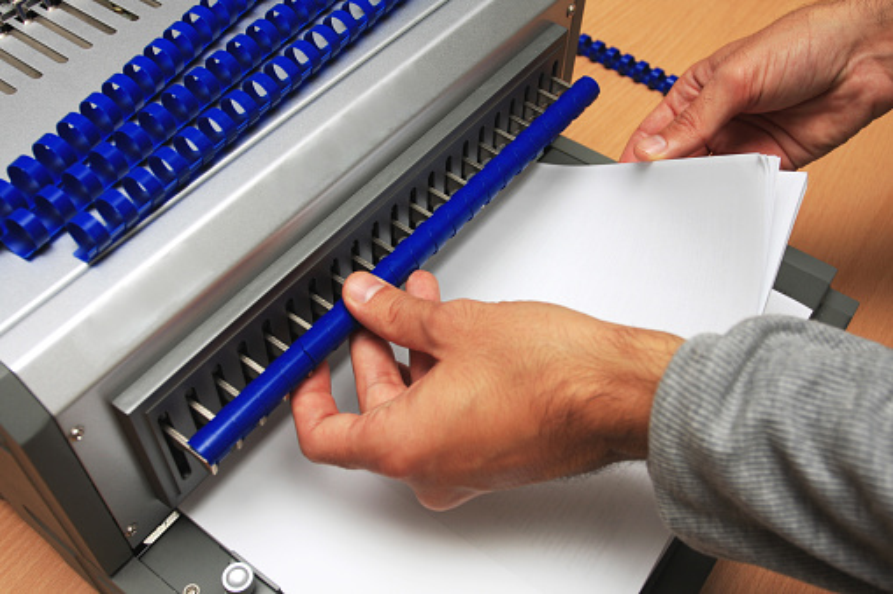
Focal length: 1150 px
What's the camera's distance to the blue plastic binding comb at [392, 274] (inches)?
20.6
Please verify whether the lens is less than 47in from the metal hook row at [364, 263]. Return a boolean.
true
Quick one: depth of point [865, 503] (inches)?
15.9
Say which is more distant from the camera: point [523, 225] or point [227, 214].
point [523, 225]
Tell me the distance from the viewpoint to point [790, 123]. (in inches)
26.1
